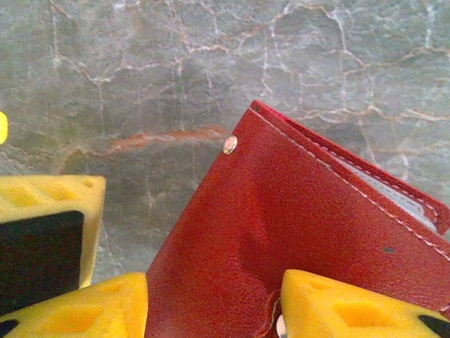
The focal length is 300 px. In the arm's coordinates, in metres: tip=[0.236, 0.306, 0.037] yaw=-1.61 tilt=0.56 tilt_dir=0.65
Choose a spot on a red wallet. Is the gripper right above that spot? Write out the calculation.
Red wallet: at (284, 202)
Spot straight below the gripper: (220, 278)
Offset right in the picture: about 0.020 m
Offset up in the picture: about 0.026 m
Picture right, in the arm's axes = (cos(yaw), sin(yaw)) = (cos(-1.61), sin(-1.61)) = (-0.039, -0.999)
Picture up, in the arm's axes = (-sin(yaw), cos(yaw)) = (0.999, -0.039)
Move = offset right * picture right + offset up * picture up = 0.020 * (-0.039, -0.999) + 0.026 * (0.999, -0.039) = (0.025, -0.021) m
New position = tip + move = (0.236, 0.306) + (0.025, -0.021) = (0.261, 0.285) m
Length of the move = sqrt(0.025^2 + (-0.021)^2) = 0.033 m
Lined up (within 0.02 m)? 0.033 >= 0.02, so no
